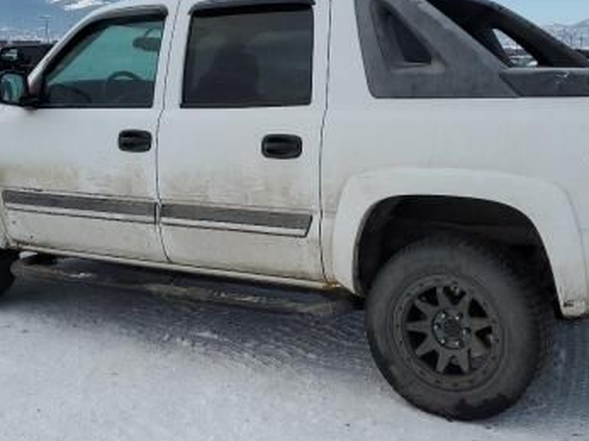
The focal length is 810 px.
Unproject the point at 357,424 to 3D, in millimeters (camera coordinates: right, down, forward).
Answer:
(267, 869, 3430)

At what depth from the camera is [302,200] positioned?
11.8 feet

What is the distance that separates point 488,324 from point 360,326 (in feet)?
4.61

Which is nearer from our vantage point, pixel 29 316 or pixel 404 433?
pixel 404 433

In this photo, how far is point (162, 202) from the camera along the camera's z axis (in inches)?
158

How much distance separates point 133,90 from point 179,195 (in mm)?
661

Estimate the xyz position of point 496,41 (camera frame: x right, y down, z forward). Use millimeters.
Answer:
(1075, -952, 4285)

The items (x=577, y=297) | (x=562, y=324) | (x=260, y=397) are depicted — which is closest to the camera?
(x=577, y=297)

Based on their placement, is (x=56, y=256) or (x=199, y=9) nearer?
(x=199, y=9)

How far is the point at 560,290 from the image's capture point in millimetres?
3134

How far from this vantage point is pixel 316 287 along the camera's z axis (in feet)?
12.3

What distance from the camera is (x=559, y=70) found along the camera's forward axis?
10.1 feet

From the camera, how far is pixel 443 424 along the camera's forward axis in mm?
3407

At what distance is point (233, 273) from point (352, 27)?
1.29m

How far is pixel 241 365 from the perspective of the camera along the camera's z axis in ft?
13.4

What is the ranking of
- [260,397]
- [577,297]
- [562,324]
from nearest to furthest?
[577,297] → [260,397] → [562,324]

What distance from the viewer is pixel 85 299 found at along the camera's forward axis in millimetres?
5236

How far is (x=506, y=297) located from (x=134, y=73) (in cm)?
222

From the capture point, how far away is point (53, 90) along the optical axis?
4486mm

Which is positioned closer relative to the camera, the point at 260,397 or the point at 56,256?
the point at 260,397

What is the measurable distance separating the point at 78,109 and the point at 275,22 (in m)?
1.20

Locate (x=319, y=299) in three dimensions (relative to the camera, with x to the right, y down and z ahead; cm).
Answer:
(12, 37, 377)

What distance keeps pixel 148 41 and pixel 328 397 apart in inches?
79.5
